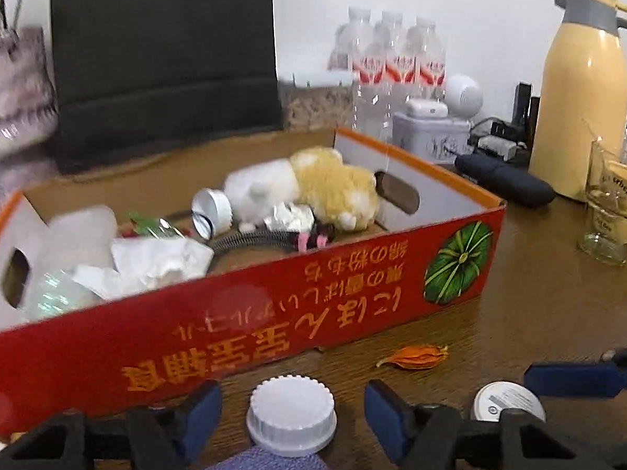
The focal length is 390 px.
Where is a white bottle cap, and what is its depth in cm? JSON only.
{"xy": [292, 420], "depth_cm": 15.5}
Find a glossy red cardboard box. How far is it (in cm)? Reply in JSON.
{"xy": [106, 358], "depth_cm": 15.7}
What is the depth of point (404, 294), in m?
0.21
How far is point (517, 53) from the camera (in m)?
0.58
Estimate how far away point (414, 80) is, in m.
0.52
